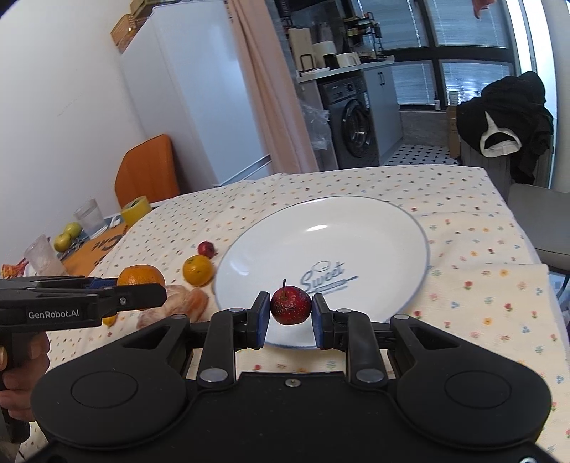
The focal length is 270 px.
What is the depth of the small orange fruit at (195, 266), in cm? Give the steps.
Physical span ≈ 3.8 cm
Edges: (189, 257), (206, 283)
Apparent span = √((206 − 189)² + (283 − 257)²) = 31 px
Distance from the camera = focal length × physical span / apparent span = 270 × 3.8 / 31 = 33.1 cm
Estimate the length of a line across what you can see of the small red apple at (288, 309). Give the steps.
Physical span ≈ 2.1 cm
Edges: (280, 323), (300, 289)
Apparent span = √((300 − 280)² + (323 − 289)²) = 39 px
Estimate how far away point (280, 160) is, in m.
1.294
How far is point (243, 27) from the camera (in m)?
0.949
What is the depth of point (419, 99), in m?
2.239
